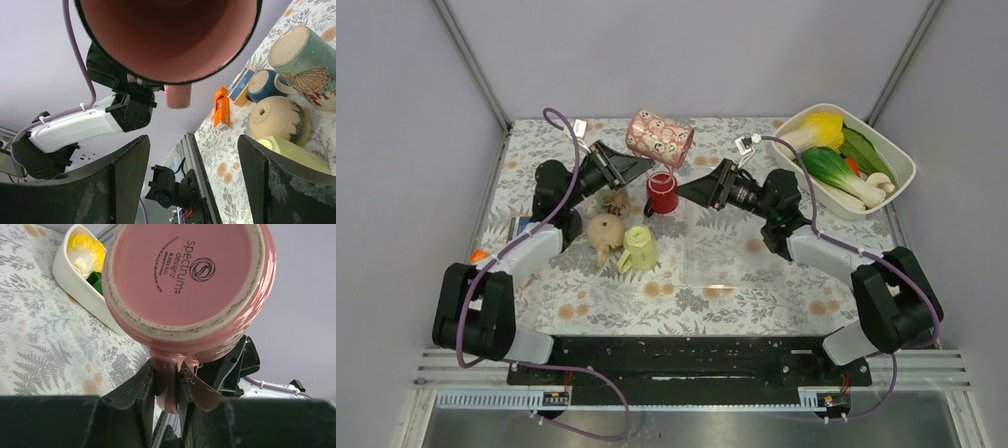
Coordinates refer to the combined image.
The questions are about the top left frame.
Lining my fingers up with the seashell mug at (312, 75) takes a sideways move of 7.1 inches to the right.
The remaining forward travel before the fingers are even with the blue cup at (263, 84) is 10.1 inches.
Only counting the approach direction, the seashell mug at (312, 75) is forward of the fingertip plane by 6.3 inches.
